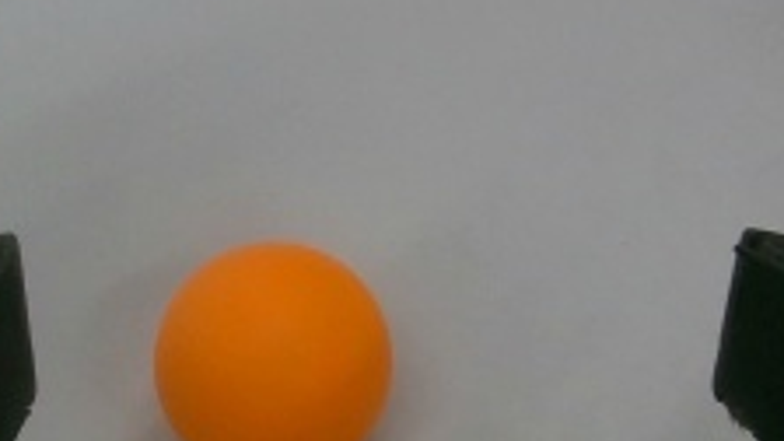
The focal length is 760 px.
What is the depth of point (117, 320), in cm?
15.2
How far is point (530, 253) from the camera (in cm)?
17.3
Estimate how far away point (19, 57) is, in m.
0.187
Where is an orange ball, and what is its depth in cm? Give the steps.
Position in the image: (274, 341)
Edge pixels: (160, 380), (389, 347)
Size in pixels = sqrt((389 - 160)^2 + (380 - 347)^2) = 231 px
Physical size ≈ 3.7 cm
Depth = focal length * physical size / size in pixels = 760 * 3.7 / 231 = 12.2 cm
